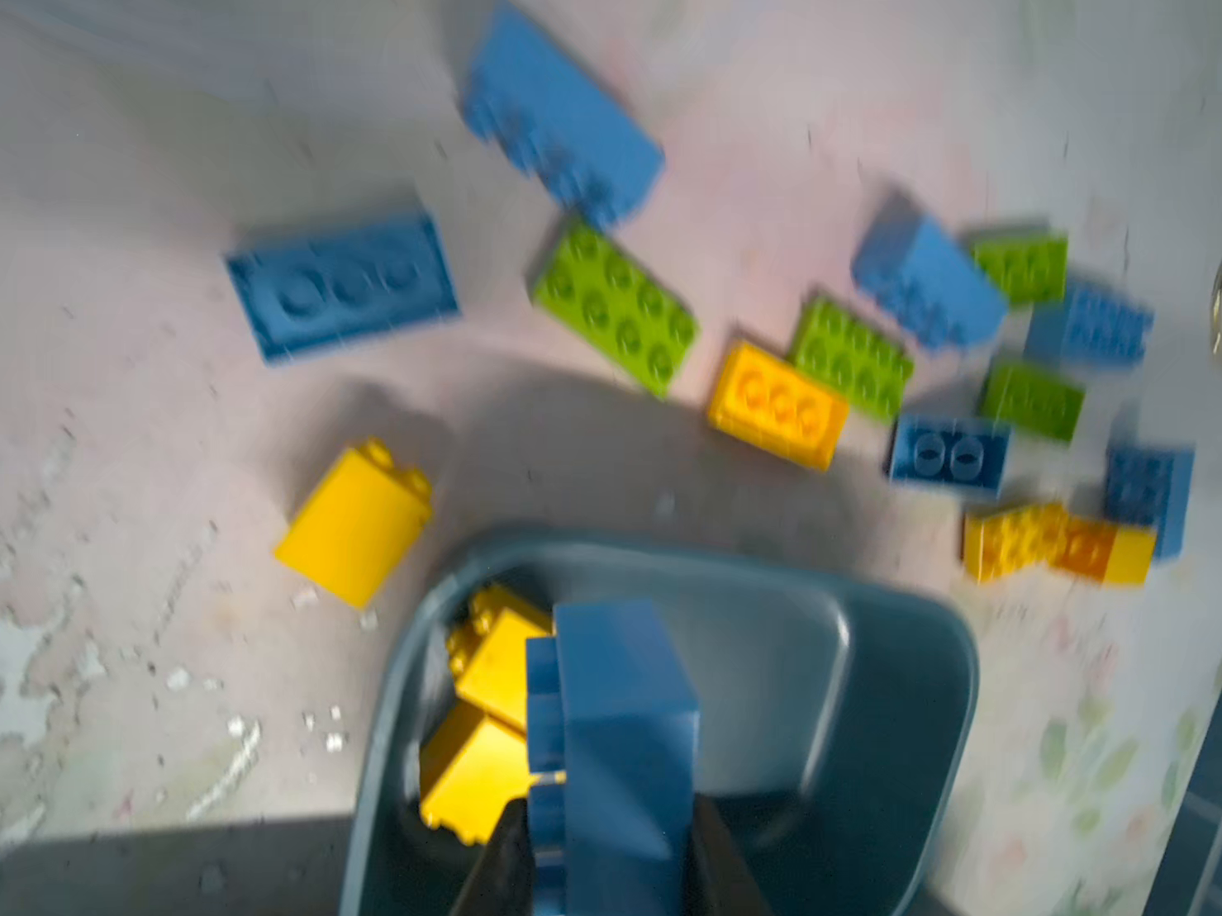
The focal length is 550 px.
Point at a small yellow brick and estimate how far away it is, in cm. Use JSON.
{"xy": [473, 755], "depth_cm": 20.1}
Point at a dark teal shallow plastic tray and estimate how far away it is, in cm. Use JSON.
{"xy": [832, 669], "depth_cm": 29.2}
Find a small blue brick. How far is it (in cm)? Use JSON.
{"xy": [534, 105], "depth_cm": 17.2}
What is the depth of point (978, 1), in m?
0.259
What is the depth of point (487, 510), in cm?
22.2
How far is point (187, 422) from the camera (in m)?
0.182
